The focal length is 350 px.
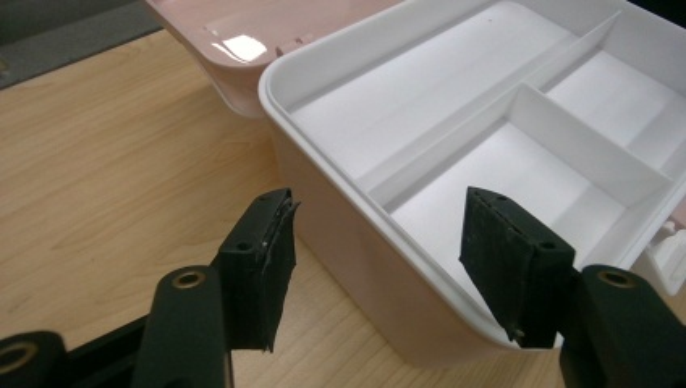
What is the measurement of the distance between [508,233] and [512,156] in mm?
115

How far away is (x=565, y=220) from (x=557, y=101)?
8.2 centimetres

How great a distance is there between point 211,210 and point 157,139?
8.8 cm

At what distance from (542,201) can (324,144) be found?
0.106 metres

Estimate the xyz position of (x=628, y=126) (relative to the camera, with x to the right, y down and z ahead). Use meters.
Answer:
(0.159, -0.037, 0.193)

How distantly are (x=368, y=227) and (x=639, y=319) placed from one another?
82mm

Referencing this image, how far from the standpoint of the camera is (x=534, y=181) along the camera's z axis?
0.169 m

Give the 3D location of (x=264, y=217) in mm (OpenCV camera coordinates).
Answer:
(-18, 5, 82)

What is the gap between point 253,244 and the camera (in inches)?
2.78

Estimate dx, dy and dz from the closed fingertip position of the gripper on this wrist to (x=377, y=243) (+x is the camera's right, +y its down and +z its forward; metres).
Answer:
(0.003, 0.011, 0.019)

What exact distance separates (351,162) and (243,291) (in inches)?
4.18

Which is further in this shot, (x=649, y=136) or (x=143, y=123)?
(x=143, y=123)

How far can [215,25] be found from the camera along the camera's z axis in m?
0.240

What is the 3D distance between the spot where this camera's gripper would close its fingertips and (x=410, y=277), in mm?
30

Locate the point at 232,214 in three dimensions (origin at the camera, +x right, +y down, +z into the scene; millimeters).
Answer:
(-84, 15, 264)

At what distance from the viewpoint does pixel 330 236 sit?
0.608 feet

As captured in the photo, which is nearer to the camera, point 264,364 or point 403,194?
point 403,194

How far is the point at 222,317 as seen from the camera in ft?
0.186

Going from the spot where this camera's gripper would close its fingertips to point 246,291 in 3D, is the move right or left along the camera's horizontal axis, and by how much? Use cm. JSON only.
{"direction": "left", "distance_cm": 2.9}

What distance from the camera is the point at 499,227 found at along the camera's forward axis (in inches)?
3.15

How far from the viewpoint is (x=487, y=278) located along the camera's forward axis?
8.6 centimetres

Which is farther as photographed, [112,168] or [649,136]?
[112,168]

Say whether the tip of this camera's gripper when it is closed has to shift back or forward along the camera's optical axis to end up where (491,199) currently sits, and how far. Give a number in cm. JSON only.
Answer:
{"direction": "back", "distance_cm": 2.7}

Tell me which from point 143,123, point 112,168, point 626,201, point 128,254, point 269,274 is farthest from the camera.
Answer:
point 143,123

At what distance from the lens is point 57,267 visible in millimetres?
235

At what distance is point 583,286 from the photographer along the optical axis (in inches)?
2.52

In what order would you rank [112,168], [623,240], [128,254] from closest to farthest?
[623,240], [128,254], [112,168]
